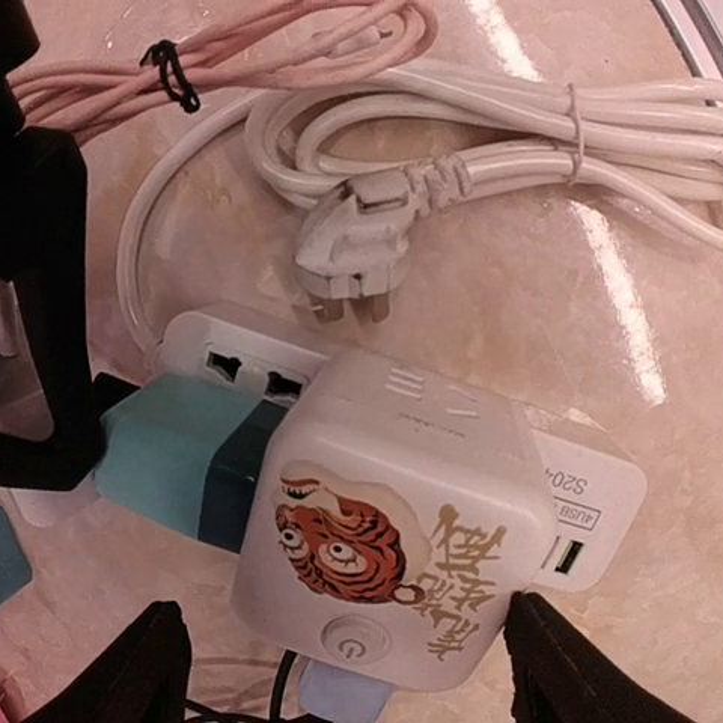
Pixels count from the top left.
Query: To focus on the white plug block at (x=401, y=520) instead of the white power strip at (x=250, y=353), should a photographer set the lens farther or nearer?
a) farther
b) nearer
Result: b
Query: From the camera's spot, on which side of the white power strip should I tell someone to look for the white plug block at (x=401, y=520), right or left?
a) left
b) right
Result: b
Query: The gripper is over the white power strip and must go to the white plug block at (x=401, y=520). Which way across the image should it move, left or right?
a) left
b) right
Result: b
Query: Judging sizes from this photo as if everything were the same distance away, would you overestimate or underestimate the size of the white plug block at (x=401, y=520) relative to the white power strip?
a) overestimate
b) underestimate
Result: a
